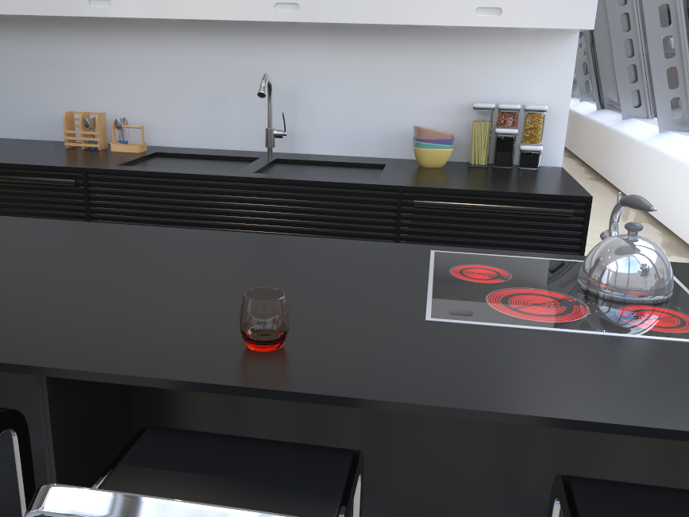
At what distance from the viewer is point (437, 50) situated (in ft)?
11.9

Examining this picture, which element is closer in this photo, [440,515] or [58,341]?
[58,341]

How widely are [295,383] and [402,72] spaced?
9.12ft

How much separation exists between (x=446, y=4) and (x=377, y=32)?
0.50 meters

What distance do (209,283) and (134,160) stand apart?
2005 mm

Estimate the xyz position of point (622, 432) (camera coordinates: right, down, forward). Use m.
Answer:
(0.44, 0.27, 1.10)

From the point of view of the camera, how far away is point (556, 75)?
11.8 feet

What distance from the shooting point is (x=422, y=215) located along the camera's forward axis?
3050mm

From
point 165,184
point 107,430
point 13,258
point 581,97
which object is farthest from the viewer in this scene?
point 581,97

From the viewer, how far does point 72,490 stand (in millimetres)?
883

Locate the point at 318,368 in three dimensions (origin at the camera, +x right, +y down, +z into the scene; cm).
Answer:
(-5, 20, 125)

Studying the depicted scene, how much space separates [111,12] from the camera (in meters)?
3.46

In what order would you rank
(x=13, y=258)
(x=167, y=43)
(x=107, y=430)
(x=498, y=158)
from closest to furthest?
(x=107, y=430) → (x=13, y=258) → (x=498, y=158) → (x=167, y=43)

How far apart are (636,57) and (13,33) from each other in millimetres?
7012

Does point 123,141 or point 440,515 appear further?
point 123,141

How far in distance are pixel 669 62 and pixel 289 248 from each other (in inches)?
246

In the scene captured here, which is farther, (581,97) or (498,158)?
(581,97)

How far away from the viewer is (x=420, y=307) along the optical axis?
5.17 feet

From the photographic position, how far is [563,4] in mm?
3181

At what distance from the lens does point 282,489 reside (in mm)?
1090

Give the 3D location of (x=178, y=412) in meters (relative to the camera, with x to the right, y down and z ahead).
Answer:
(-0.38, 0.35, 1.58)

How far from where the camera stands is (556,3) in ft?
10.4

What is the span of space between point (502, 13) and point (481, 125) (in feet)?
1.78
